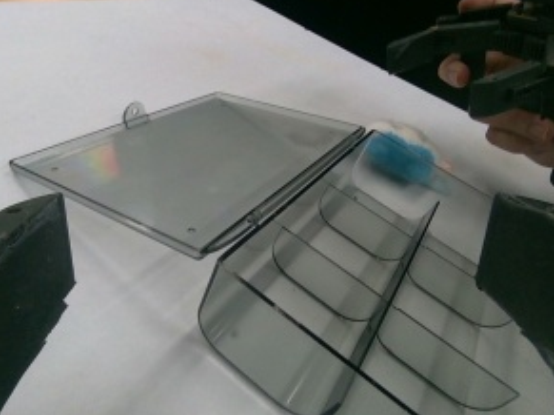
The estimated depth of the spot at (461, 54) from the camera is 339mm.
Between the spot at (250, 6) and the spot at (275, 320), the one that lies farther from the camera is the spot at (250, 6).
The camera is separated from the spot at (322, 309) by 204mm.
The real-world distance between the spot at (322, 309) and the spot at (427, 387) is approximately 55mm.
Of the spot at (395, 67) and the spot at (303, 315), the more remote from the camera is the spot at (395, 67).
